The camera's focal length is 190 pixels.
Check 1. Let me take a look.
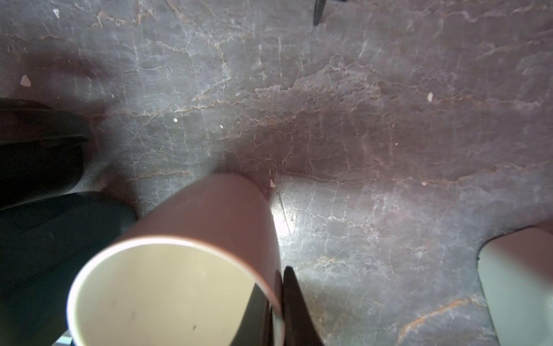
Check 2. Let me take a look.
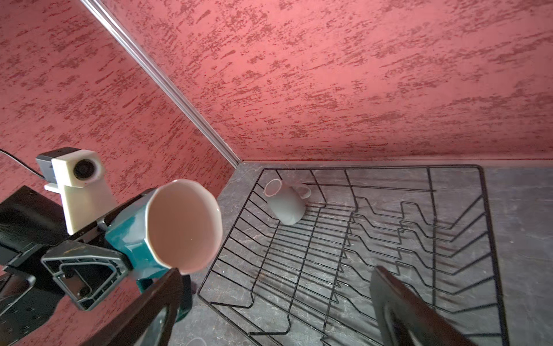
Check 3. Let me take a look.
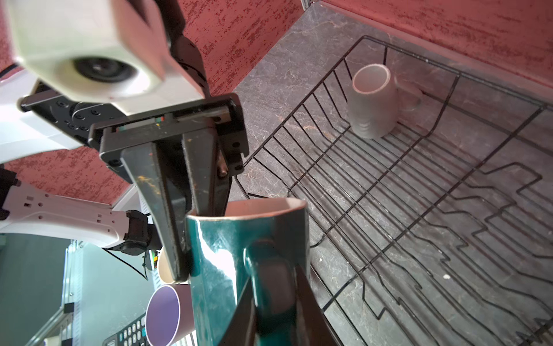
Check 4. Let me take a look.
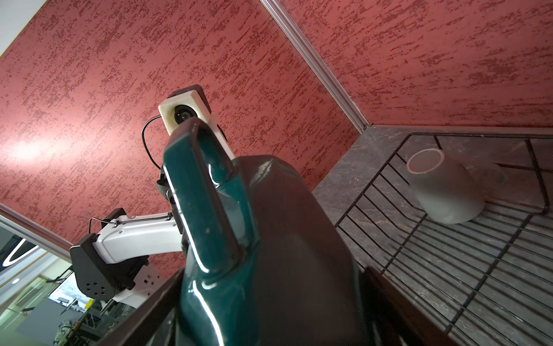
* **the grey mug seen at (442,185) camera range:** 12 inches
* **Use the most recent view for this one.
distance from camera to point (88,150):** 24 inches
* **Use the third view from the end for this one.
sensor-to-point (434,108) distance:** 15 inches
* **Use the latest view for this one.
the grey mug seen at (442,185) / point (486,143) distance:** 8 inches
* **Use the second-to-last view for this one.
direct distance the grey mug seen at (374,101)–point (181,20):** 10 inches
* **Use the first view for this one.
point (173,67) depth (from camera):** 6 inches
